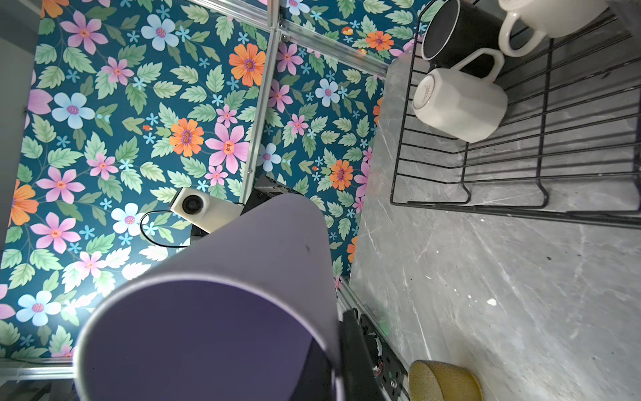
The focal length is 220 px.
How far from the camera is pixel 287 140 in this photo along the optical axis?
30.35 inches

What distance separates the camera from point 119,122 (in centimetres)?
62.8

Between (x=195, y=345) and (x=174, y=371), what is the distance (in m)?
0.011

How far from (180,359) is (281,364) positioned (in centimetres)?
4.4

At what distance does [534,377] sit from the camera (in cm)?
26.1

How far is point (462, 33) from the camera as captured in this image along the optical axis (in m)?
0.313

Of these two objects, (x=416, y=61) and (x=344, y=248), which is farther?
(x=344, y=248)

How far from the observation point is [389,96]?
72.6 centimetres

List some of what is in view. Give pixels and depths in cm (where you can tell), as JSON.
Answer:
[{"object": "lilac tumbler", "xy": [243, 277], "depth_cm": 6.2}, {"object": "black dish rack", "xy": [465, 205]}, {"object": "olive-amber glass", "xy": [444, 382]}]

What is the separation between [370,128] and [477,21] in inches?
21.48

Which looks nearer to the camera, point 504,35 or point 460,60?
point 504,35

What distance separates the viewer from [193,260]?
6.6 centimetres

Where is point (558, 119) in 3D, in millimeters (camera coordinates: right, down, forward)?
(276, -86, 278)

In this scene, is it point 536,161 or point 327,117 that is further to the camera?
point 327,117

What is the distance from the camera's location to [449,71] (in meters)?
0.310

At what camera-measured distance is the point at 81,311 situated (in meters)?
0.633

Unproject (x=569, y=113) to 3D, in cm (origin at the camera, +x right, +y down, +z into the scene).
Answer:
(27.9, -8.9, 26.8)

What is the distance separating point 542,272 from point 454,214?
5.90 inches
